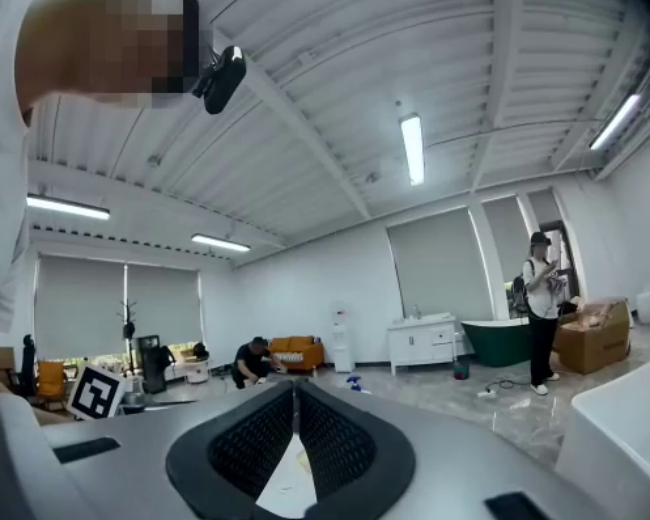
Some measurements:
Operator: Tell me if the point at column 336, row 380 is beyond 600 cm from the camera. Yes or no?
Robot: no
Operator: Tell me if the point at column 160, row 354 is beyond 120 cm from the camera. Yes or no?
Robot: yes
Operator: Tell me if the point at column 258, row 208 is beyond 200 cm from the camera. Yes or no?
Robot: yes
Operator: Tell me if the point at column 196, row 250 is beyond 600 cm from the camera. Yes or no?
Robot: no
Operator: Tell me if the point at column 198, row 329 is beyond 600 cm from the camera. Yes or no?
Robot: no
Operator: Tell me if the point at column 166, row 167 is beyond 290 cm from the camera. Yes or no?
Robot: no
